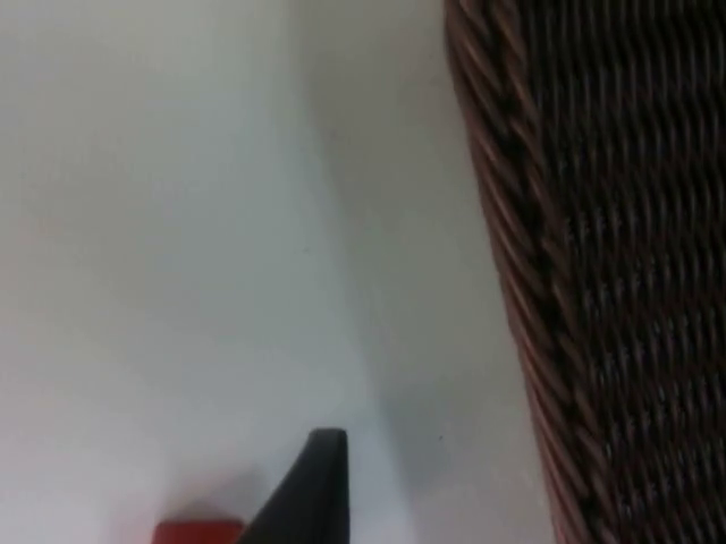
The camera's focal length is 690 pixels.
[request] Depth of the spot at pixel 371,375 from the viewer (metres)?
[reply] 0.229 m
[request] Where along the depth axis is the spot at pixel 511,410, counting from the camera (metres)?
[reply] 0.240 m
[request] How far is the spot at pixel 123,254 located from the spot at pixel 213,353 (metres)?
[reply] 0.041 m
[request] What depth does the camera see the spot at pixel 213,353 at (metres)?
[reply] 0.219 m
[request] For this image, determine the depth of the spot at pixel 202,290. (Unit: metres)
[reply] 0.217 m
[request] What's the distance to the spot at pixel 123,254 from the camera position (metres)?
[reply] 0.213 m
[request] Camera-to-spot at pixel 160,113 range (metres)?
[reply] 0.212 m
